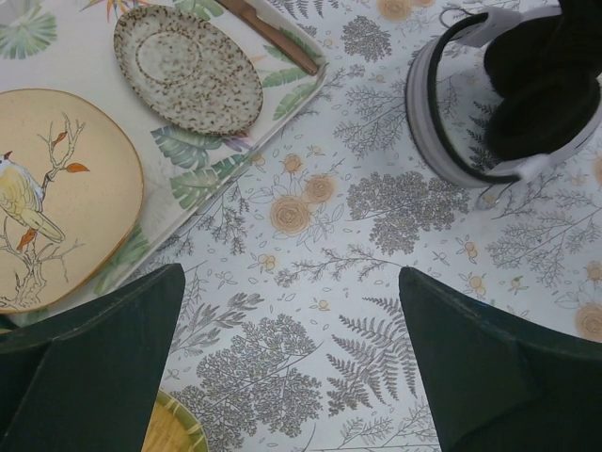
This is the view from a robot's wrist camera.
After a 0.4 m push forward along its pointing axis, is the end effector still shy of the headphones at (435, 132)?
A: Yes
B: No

B

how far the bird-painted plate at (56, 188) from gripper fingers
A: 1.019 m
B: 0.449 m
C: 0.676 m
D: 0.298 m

D

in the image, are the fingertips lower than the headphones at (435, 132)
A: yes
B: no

A

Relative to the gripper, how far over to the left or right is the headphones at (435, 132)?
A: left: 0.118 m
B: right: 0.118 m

B

